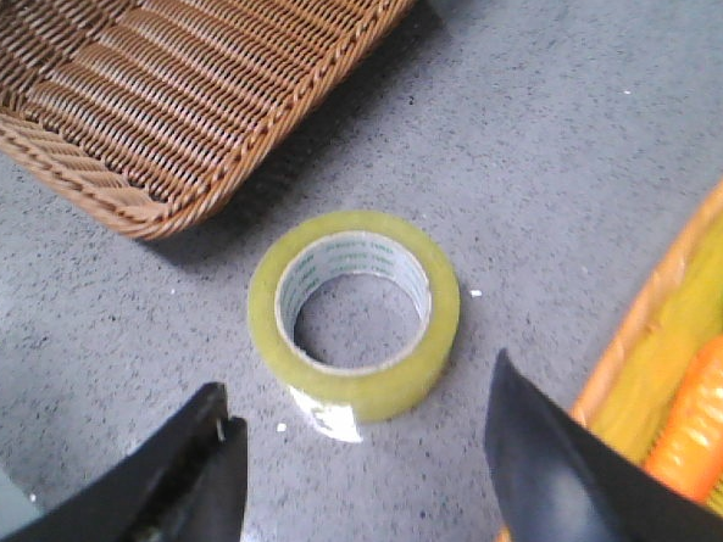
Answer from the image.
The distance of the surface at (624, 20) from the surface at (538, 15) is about 6.3 centimeters.
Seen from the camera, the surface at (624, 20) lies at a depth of 45.3 centimeters.
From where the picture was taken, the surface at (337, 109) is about 42.8 centimeters away.
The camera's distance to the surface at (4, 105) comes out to 41.4 centimeters.
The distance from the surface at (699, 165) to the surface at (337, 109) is 24.3 centimeters.
